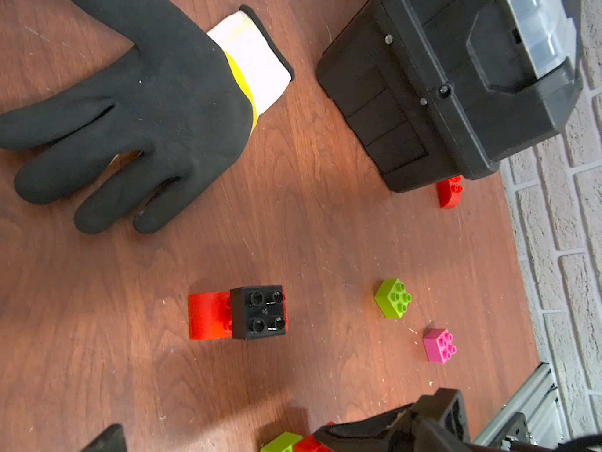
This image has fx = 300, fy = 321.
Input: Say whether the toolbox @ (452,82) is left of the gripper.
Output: No
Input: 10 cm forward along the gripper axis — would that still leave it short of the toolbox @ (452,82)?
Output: Yes
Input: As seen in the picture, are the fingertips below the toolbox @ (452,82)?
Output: Yes
